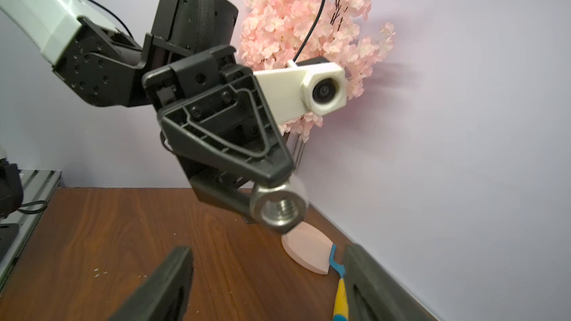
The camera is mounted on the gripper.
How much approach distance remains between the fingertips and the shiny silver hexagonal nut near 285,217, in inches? Roughly 0.8 in.
